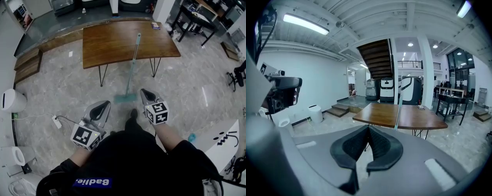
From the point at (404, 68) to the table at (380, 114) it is 24.0ft.
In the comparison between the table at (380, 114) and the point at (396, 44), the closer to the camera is the table at (380, 114).
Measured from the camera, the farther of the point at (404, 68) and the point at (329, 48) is the point at (404, 68).
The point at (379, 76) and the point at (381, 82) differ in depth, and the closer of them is the point at (381, 82).
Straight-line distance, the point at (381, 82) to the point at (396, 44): 14.9ft.
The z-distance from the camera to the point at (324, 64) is 6.6ft.
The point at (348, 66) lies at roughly 11.2ft from the camera.
